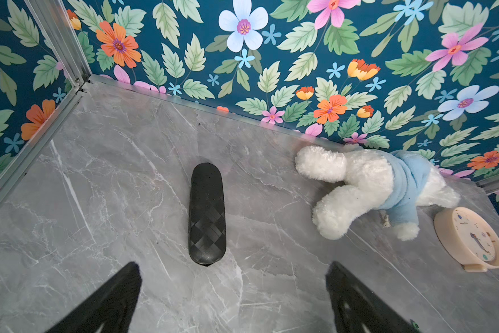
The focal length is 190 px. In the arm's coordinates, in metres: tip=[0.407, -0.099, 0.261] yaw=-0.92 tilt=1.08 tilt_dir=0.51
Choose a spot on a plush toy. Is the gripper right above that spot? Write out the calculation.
Plush toy: at (395, 181)
Spot straight below the gripper: (197, 290)
Offset right in the image ≈ 0.339 m
Offset up in the image ≈ 0.162 m
Image right, in the arm's axes = (cos(yaw), sin(yaw)) = (cos(-0.92), sin(-0.92)) = (0.606, -0.796)
Image up, in the arm's axes = (-sin(yaw), cos(yaw)) = (0.796, 0.606)
Move = offset right · image right + offset up · image up = 0.339 · (0.606, -0.796) + 0.162 · (0.796, 0.606) = (0.334, -0.172) m
Goal = tip + move = (0.407, -0.099) + (0.334, -0.172) = (0.741, -0.271) m
Length of the move = √(0.334² + (-0.172)²) = 0.376 m
Lined up (within 0.02 m)? 0.376 ≥ 0.02, so no
